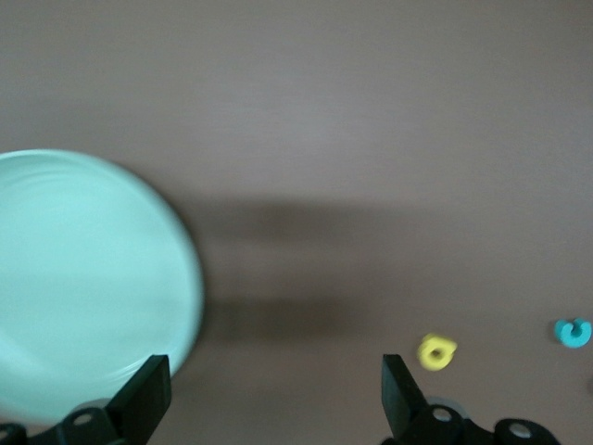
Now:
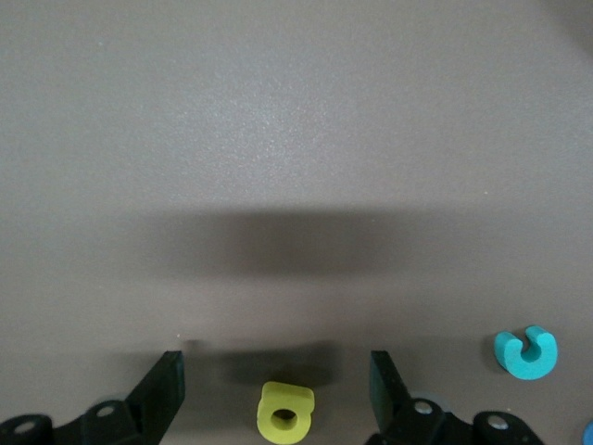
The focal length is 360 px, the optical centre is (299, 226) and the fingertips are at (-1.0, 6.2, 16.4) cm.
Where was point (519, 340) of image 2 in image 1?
[570, 324]
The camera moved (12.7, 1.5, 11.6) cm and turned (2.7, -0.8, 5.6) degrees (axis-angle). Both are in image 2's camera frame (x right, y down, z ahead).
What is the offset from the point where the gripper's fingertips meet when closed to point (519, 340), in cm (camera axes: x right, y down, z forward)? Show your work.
In image 1: (570, 324)
Lens distortion: small
With the camera's turn undone = (570, 324) rotated by (-2.7, 0.8, -5.6) degrees = (591, 316)
Parallax in x = 591 − 519 = 72 px
Pixels from centre = 591 − 299 = 292 px
Depth = (focal length × move right − pixels from centre × move ahead) ÷ parallax = (360 × 12.7 − 292 × 11.6) ÷ 72 = (4572 − 3387.2) ÷ 72 = 1184.8 ÷ 72 = 16.5 cm
Right of the camera = (x − centre x) × depth ÷ focal length = (519 − 299) × 16.5 ÷ 360 = 10.1 cm
Down from the camera = (y − centre y) × depth ÷ focal length = (340 − 226) × 16.5 ÷ 360 = 5.2 cm
From the fingertips = (right, down, depth) − fingertips = (10.1, 5.2, 16.5) − (-1.0, 6.2, 16.4) = (11.1, -1.0, 0.1) cm
Would closing now pinch that exact spot? no
